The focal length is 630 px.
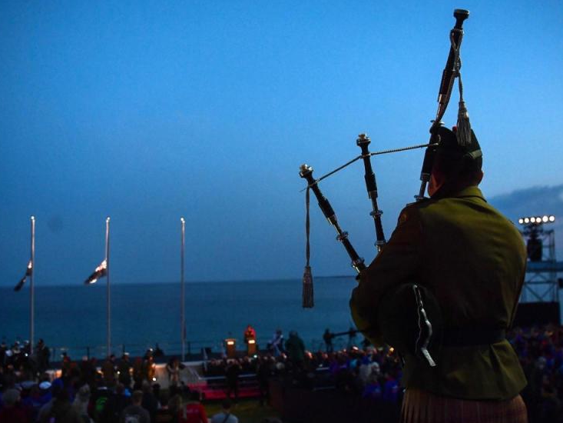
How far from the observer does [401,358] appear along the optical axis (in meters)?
2.27

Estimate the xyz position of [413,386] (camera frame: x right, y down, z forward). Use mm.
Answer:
(454, 600, 2129)

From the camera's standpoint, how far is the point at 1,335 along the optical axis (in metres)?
79.4

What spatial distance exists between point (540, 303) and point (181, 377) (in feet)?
60.1

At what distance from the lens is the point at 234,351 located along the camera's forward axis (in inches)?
876

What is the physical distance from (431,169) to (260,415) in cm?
1405

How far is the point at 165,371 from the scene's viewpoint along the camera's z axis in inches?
755

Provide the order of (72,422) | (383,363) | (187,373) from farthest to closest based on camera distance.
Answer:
(187,373), (383,363), (72,422)

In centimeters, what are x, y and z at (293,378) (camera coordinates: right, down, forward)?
(27, 392, 1472)

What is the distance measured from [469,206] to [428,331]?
20.4 inches

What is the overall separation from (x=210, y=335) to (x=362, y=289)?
75.5 metres

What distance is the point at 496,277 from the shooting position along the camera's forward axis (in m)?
2.10

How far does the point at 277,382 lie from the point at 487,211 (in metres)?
13.9

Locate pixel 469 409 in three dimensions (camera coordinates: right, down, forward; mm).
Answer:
(628, 660, 2060)

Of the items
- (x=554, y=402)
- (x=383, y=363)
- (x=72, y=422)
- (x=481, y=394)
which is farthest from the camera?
(x=383, y=363)

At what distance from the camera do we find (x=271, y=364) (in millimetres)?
17313

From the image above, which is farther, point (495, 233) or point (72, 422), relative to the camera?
point (72, 422)

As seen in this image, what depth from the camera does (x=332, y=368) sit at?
15.5 metres

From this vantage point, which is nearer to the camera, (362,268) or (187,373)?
(362,268)

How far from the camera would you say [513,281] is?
2169 mm

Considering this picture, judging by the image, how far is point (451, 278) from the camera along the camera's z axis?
2052mm

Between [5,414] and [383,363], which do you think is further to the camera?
[383,363]

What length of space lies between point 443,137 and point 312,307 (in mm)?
975
